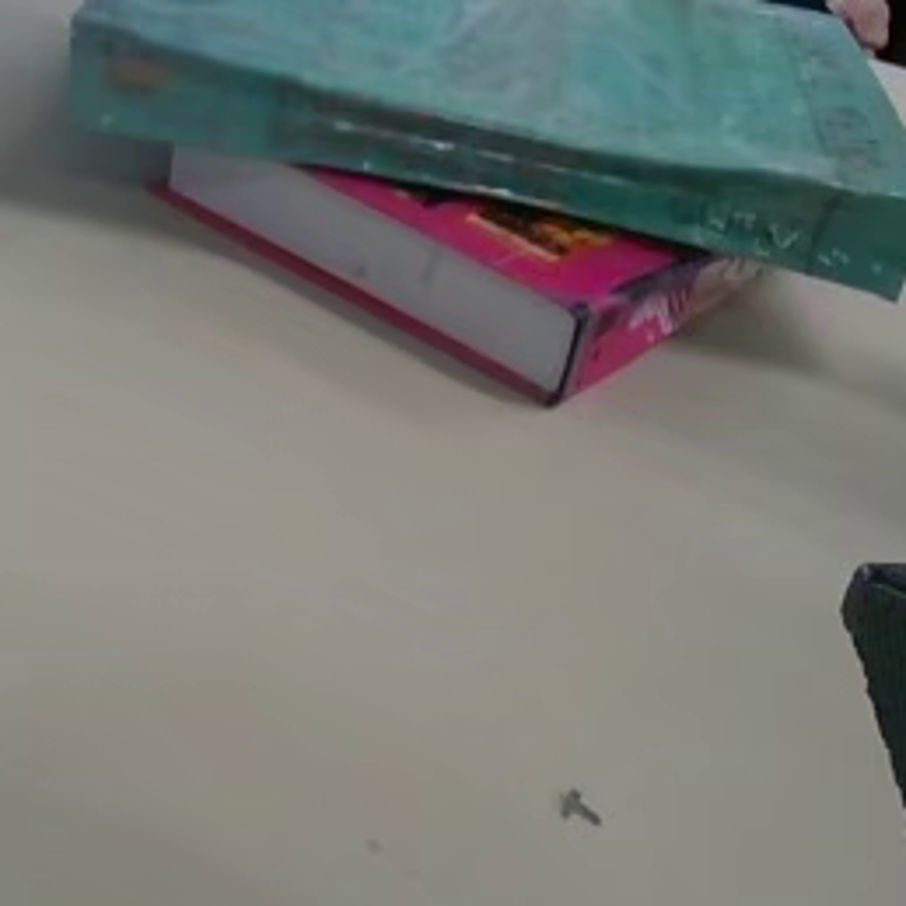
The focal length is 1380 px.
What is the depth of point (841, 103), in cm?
39.1
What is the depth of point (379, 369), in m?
0.345
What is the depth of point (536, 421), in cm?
33.4
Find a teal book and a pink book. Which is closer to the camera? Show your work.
Teal book: pixel (264, 29), depth: about 37.6 cm
Pink book: pixel (550, 302), depth: about 32.9 cm
Comparison: 32.9 < 37.6
Closer: pink book
